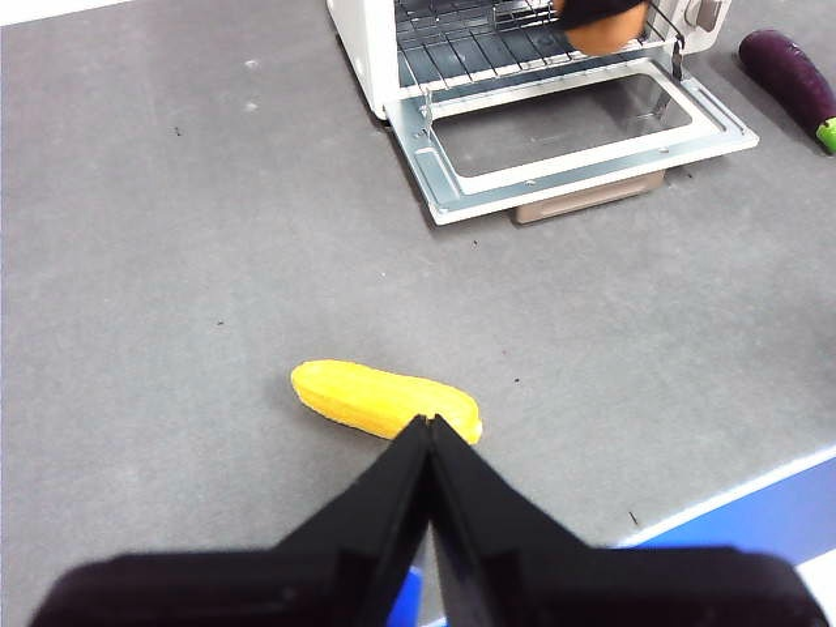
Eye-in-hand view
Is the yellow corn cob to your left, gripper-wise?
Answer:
Yes
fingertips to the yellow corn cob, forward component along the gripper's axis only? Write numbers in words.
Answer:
Twenty-three centimetres
